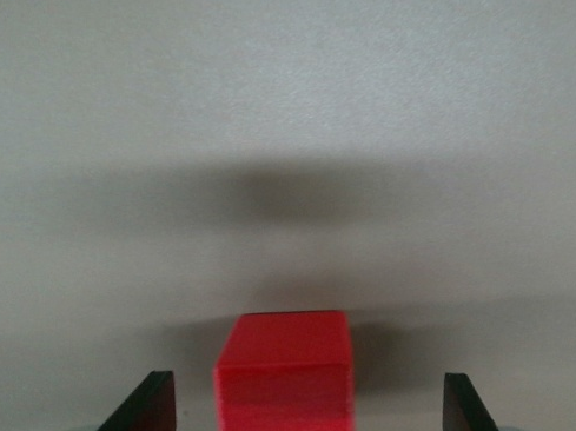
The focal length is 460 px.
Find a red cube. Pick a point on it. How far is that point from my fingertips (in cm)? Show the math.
Where the fingertips would meet: pixel (310, 383), depth: about 16.4 cm
Red cube: pixel (284, 367), depth: about 16.3 cm
Ahead = object depth - fingertip depth = 16.3 - 16.4 = -0.1 cm
Right of the fingertips: about -0.9 cm
Down from the fingertips: about -0.6 cm
Total distance = sqrt(ahead^2 + right^2 + down^2) = sqrt((-0.1)^2 + (-0.9)^2 + (-0.6)^2) = 1.1 cm
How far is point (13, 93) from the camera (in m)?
0.19
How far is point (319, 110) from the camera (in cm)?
19.6
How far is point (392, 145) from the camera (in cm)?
19.9
